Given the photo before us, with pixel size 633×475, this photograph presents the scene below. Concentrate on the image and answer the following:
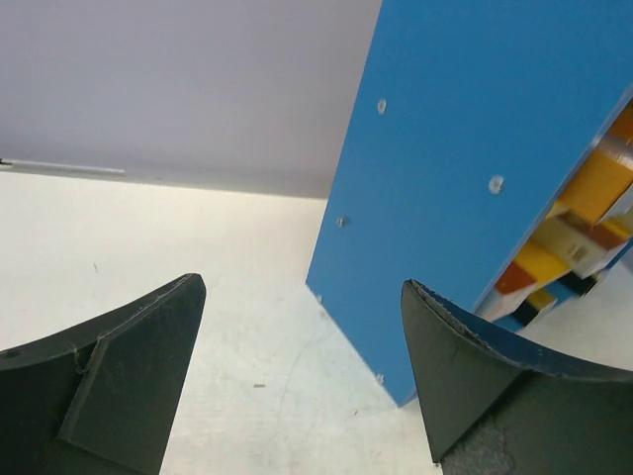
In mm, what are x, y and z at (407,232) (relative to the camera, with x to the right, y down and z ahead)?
(84, -9, 351)

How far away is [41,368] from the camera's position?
6.3 cm

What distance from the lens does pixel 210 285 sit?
0.499 meters

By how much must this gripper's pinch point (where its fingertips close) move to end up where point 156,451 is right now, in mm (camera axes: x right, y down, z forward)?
(-40, 43, -40)

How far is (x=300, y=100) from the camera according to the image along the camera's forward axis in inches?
24.25

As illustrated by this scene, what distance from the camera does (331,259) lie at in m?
0.465

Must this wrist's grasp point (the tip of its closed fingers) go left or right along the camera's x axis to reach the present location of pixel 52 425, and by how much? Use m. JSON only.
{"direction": "left", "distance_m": 0.040}

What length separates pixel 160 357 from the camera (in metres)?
0.111

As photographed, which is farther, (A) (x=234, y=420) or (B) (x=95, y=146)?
(B) (x=95, y=146)

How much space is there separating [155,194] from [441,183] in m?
0.467

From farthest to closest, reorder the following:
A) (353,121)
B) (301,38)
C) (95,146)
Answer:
(95,146) → (301,38) → (353,121)

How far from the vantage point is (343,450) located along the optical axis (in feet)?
1.240

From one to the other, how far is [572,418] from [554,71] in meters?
0.233

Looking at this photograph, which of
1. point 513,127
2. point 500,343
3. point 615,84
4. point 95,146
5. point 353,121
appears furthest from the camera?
point 95,146

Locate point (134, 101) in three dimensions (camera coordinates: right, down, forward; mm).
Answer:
(-270, -210, 577)

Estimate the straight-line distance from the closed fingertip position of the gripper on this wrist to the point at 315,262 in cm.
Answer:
35.0

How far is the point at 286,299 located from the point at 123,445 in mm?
419

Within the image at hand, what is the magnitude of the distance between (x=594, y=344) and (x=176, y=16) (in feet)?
2.437

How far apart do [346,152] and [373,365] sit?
24.0cm

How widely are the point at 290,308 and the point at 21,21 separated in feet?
1.638

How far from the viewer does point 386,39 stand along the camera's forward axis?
0.316m

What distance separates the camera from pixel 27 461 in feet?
0.209

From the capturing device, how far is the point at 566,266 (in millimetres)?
438

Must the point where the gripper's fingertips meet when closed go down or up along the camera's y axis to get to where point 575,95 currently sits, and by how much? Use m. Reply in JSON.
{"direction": "up", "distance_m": 0.100}

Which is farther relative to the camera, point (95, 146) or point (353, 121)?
point (95, 146)

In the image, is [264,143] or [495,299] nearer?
[495,299]

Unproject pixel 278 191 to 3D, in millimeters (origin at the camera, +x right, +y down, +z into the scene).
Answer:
(-67, -94, 730)
